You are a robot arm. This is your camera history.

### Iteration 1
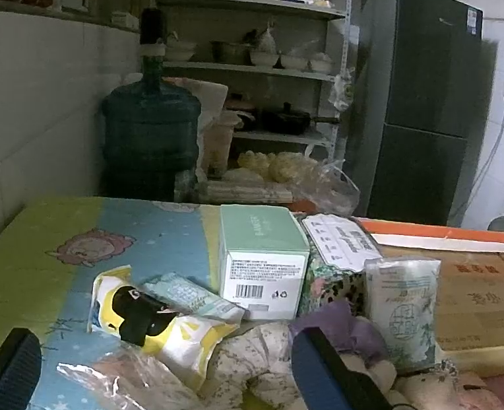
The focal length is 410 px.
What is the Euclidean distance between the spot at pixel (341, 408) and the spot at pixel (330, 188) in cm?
The segment joining the spot at pixel (341, 408) and the spot at pixel (330, 188) has a length of 113.4 cm.
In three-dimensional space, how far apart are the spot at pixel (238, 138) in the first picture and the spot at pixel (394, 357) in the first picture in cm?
Straight-line distance, the spot at pixel (238, 138) in the first picture to the spot at pixel (394, 357) in the first picture: 190.1 cm.

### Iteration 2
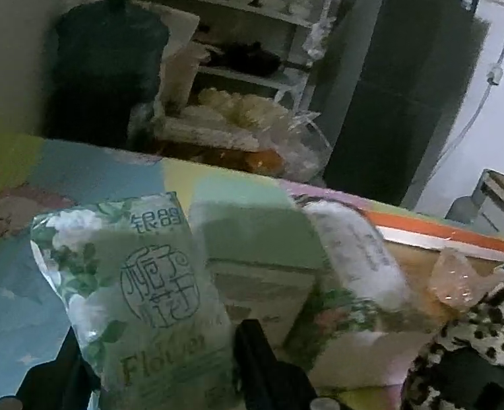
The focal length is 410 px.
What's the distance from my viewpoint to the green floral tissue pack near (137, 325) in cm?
The estimated depth of the green floral tissue pack near (137, 325) from the camera is 9.7 cm.
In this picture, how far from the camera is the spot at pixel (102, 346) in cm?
The spot at pixel (102, 346) appears at a camera distance of 9.1 cm.
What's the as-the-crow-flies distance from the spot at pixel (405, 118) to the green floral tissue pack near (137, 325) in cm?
The vector from the spot at pixel (405, 118) to the green floral tissue pack near (137, 325) has a length of 216.9 cm.
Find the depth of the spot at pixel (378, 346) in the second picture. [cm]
From where the picture was taken, the spot at pixel (378, 346) in the second picture is about 21.0 cm away.
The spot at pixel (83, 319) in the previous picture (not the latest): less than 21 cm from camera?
Nope.
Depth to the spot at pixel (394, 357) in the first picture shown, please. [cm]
The z-distance from the camera to the spot at pixel (394, 357) in the first picture shown is 20.9 cm.
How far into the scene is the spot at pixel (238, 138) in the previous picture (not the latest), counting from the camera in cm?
The spot at pixel (238, 138) in the previous picture (not the latest) is at a depth of 205.6 cm.
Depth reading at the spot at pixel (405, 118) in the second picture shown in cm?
The range from the camera to the spot at pixel (405, 118) in the second picture shown is 202.6 cm.
